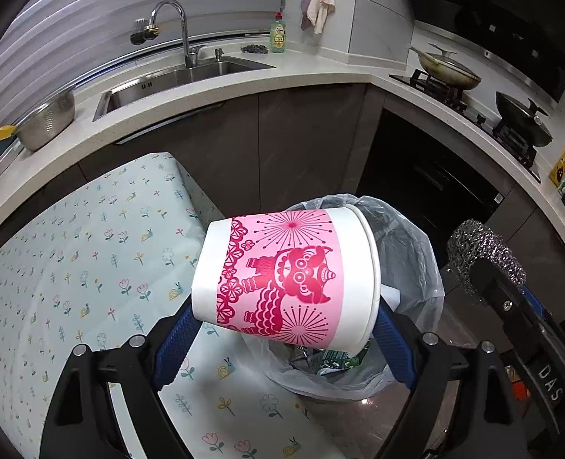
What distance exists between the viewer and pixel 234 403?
15.6 cm

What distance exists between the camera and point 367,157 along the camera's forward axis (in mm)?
979

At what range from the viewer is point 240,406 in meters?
0.15

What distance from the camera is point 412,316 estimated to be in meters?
0.24

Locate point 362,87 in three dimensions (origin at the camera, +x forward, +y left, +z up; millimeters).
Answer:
(753, -325, 572)

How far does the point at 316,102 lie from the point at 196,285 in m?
0.76

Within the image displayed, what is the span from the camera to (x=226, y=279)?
0.09 m

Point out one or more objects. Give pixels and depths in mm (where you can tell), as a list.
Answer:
- soap bottle (278, 34): 768 mm
- sink (177, 80): 733 mm
- colander (49, 119)
- flowered cloth (77, 278)
- pink-and-white paper cup (286, 277): 94 mm
- scourer (482, 253)

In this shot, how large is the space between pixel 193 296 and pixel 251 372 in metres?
0.13

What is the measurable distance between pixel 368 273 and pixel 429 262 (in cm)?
21.3

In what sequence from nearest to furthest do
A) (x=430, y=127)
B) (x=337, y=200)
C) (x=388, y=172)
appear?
1. (x=337, y=200)
2. (x=430, y=127)
3. (x=388, y=172)

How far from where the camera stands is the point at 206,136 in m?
0.55

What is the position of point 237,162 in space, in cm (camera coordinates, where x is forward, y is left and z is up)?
(68.6, 14.0, 21.0)

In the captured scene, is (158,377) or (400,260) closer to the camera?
(158,377)

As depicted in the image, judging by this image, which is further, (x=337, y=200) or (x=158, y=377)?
(x=337, y=200)

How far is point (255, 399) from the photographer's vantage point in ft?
0.53

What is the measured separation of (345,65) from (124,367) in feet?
3.44

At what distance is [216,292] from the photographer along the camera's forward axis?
0.09 meters
